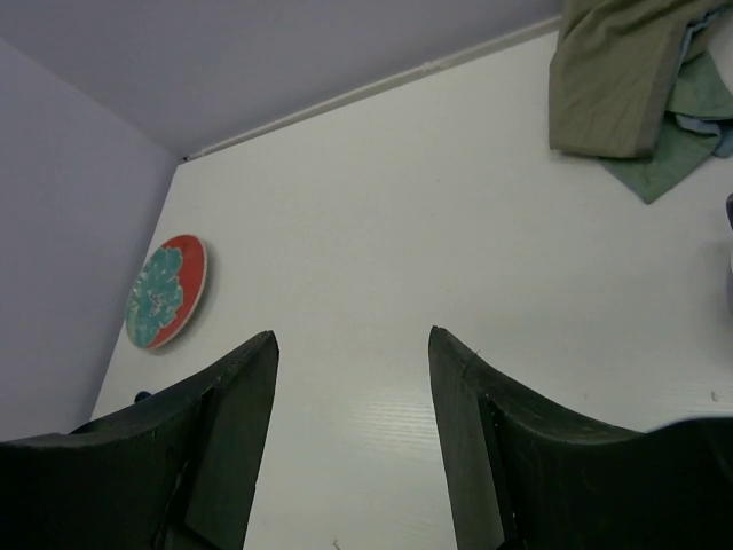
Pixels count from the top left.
How big is the sideways gap from the hand to the teal cloth at (x=682, y=138), and which way (cm)? -> right: 29 centimeters
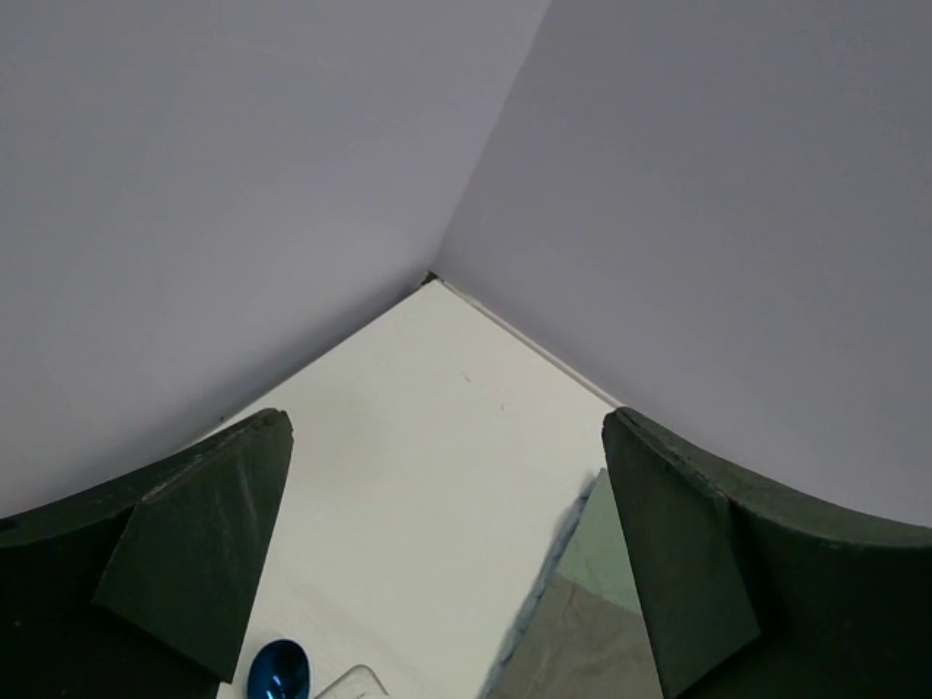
How big is the sideways gap from the hand to the spoon bowl at (x=277, y=669), and which way (cm)? -> left: 11 centimeters
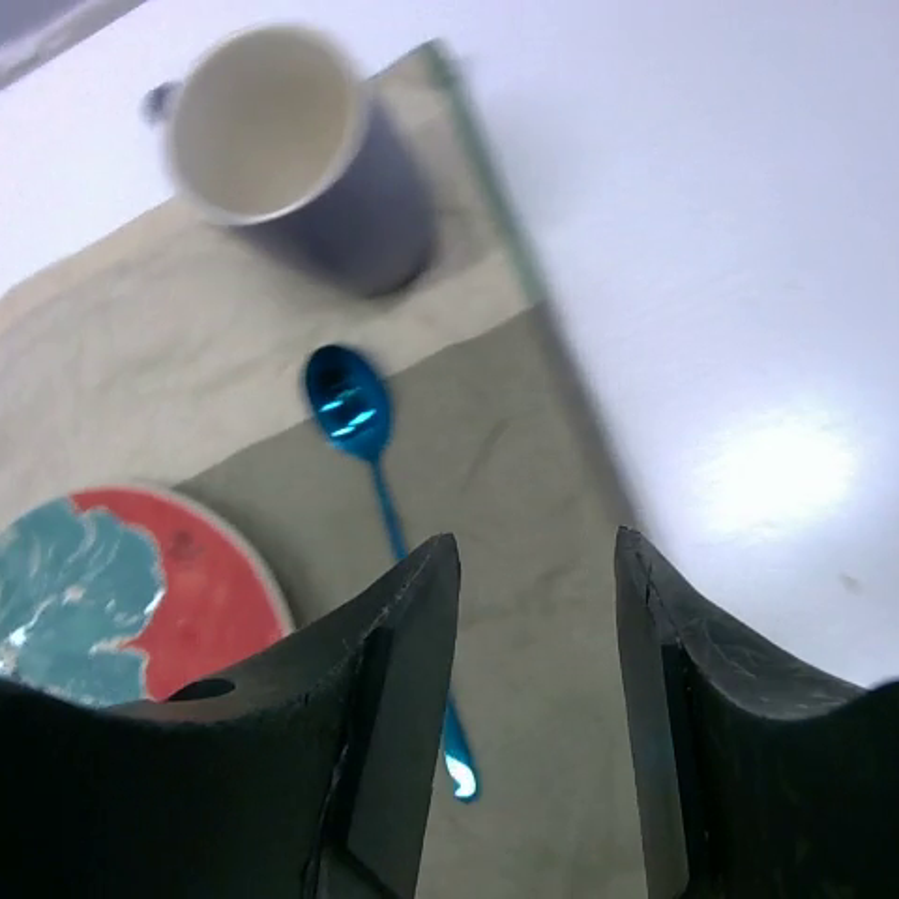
How big is the sideways gap from the hand to the spoon at (x=362, y=416), and which way (cm)? -> left: 8 centimeters
